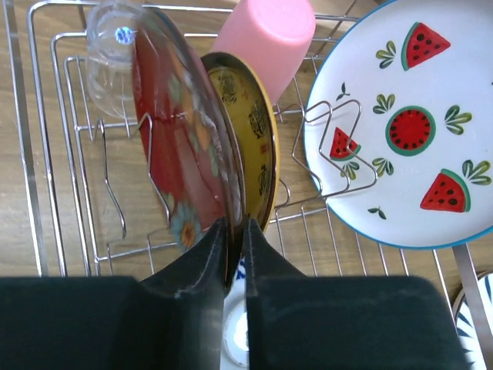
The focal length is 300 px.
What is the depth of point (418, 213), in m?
0.25
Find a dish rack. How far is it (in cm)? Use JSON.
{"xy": [320, 246], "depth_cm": 33.6}
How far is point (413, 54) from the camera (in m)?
0.25
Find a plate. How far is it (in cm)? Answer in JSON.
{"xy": [240, 90], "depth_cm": 18.8}
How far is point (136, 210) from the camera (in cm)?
27.7
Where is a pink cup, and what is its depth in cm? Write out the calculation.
Position in the image: (266, 32)
Endpoints: (232, 12), (302, 59)
Size in the image = √((302 − 232)² + (59 − 12)²) = 84 px
True size ≈ 5.9 cm
Depth = focal length × true size ÷ size in the image = 300 × 5.9 ÷ 84 = 21.1 cm
